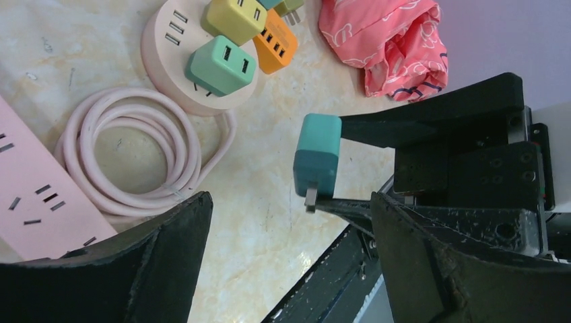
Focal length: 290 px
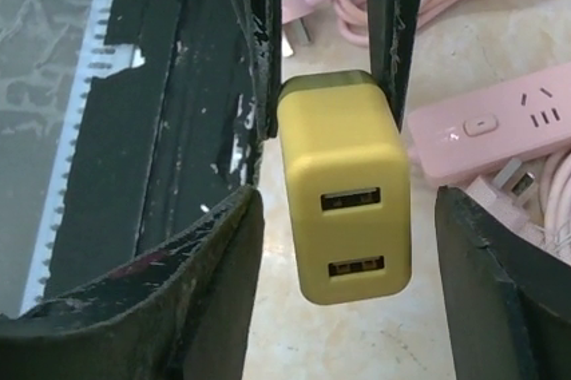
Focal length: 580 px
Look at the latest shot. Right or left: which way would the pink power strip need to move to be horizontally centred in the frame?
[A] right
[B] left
B
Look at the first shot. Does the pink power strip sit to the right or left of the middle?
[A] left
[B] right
A
